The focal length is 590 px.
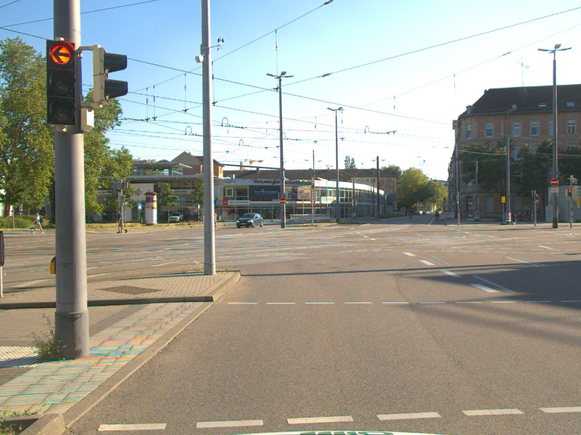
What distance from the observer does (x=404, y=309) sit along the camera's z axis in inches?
381

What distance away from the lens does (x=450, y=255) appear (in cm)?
2105

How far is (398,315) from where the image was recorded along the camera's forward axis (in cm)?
912

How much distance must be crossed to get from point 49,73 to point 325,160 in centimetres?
4464

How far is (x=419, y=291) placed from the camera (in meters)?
12.0

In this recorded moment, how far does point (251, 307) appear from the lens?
979cm

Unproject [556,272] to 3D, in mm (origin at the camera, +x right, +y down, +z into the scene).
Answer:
(7296, 1445, 15821)

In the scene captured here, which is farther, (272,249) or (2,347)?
(272,249)

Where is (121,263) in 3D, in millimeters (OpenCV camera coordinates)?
(-5292, 1383, 18595)

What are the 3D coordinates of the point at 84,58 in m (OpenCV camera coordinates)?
(-2.17, -1.60, 6.28)

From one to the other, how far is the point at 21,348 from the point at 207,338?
2.12m

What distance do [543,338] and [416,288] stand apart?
5.26 metres

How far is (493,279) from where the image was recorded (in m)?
14.3

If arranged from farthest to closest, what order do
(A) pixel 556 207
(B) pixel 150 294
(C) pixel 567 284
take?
(A) pixel 556 207
(C) pixel 567 284
(B) pixel 150 294

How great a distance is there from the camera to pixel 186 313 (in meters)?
9.02

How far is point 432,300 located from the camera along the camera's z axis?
35.5 ft

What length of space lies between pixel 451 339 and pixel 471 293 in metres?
4.81

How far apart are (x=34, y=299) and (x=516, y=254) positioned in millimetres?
17172

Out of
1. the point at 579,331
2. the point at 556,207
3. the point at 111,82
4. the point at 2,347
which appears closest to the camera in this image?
the point at 111,82

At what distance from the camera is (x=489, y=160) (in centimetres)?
7722

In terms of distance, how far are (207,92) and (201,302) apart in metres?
5.47

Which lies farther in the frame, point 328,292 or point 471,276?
point 471,276

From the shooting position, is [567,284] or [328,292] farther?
[567,284]
